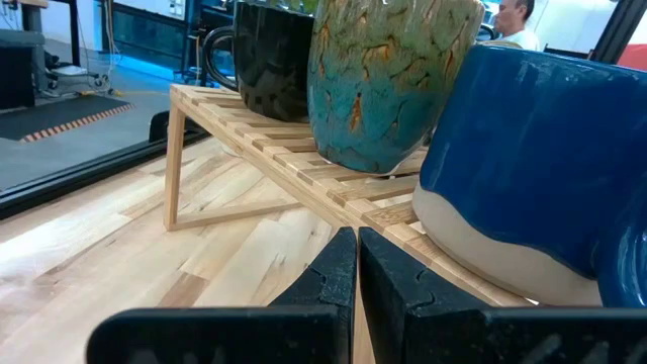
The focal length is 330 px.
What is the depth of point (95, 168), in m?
0.460
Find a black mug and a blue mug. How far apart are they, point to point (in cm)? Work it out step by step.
Black mug: pixel (270, 31), depth ≈ 26.7 cm
Blue mug: pixel (531, 195), depth ≈ 13.7 cm
Gap across the image ≈ 18.5 cm
Depth gap = 26.7 − 13.7 = 13.0 cm
Straight-line distance = √(gap across the image² + depth gap²) = √(18.5² + 13.0²) = 22.6 cm
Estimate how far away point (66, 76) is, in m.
3.759
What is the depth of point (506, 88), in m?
0.136
